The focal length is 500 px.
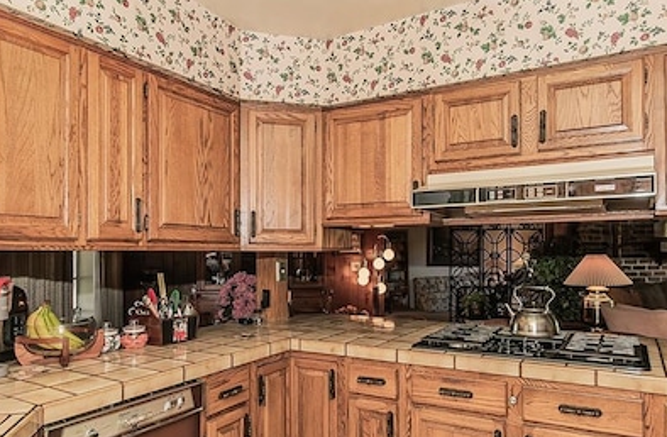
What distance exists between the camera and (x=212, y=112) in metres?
2.61

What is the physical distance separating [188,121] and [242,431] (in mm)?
1470

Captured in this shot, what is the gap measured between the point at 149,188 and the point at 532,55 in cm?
181

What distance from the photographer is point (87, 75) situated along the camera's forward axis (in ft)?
6.56

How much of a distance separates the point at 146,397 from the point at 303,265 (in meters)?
4.60

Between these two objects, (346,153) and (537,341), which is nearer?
(537,341)

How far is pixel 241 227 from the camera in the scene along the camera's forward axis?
2713 millimetres

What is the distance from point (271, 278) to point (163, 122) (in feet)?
3.94

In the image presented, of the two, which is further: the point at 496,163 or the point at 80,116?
the point at 496,163

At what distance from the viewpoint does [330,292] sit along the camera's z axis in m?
6.71

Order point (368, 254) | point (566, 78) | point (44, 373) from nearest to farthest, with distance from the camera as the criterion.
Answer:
point (44, 373) < point (566, 78) < point (368, 254)

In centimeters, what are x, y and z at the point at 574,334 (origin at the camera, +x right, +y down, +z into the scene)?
(122, 59, 246)

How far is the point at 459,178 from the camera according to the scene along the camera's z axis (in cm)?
242

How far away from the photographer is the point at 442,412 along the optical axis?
82.4 inches

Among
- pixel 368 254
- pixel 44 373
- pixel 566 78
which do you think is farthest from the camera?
pixel 368 254

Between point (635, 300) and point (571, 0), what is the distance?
3.27m

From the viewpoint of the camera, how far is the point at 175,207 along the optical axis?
92.4 inches

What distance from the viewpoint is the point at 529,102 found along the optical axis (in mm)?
2296

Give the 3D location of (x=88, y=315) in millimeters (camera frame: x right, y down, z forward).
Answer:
(-1145, 461, 2331)

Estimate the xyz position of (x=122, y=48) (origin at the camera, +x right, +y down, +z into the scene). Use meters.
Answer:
(-0.87, -0.69, 2.14)

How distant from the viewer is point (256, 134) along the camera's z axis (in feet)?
9.12

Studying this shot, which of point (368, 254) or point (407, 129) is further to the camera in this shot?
point (368, 254)

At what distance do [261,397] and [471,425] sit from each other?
0.96 metres
